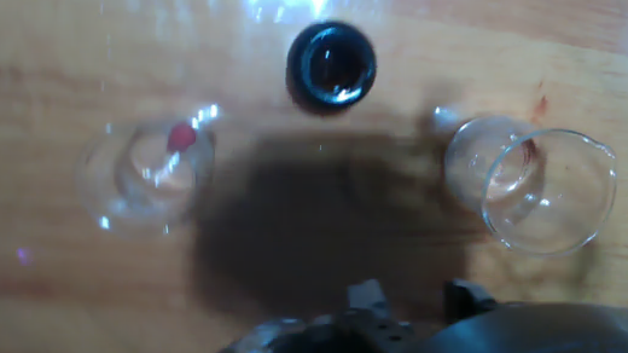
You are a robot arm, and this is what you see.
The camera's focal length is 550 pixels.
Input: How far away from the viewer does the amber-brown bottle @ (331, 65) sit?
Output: Maybe 307 mm.
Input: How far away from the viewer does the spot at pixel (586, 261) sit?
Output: Maybe 447 mm.
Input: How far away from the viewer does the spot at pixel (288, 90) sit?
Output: Maybe 404 mm.
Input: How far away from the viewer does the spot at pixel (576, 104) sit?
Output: Maybe 415 mm.
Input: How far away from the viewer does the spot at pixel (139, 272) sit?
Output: Maybe 434 mm.
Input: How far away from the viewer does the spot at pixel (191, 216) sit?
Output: Maybe 425 mm.
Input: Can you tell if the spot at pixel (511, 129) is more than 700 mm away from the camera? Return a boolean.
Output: false
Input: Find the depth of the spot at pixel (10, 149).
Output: 407 mm, roughly.
